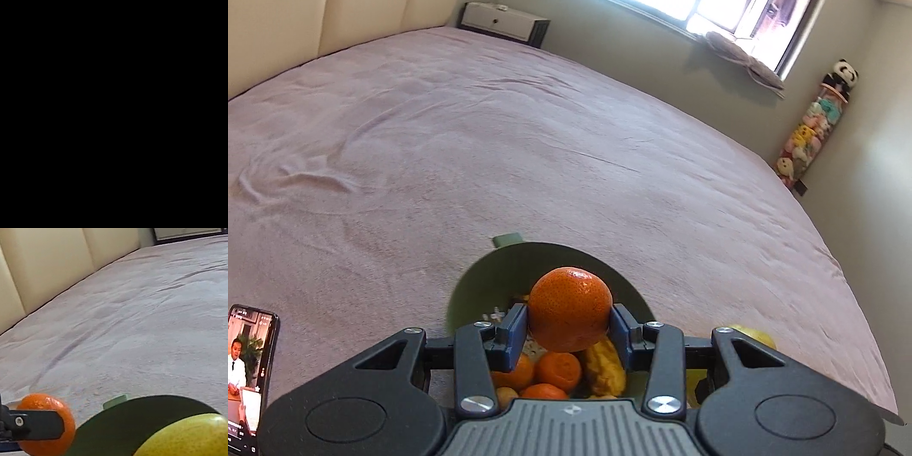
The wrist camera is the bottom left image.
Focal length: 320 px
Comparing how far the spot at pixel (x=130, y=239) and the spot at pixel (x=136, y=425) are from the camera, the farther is the spot at pixel (x=130, y=239).
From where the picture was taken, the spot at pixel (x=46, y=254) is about 1.333 metres away.
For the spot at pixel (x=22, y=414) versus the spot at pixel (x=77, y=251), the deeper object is the spot at pixel (x=77, y=251).
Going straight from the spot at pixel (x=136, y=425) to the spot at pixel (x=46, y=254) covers 1.118 metres.
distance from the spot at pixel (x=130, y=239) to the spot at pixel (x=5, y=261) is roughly 0.842 metres
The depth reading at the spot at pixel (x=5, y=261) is 1.179 metres.
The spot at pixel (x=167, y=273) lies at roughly 1.151 metres from the camera.
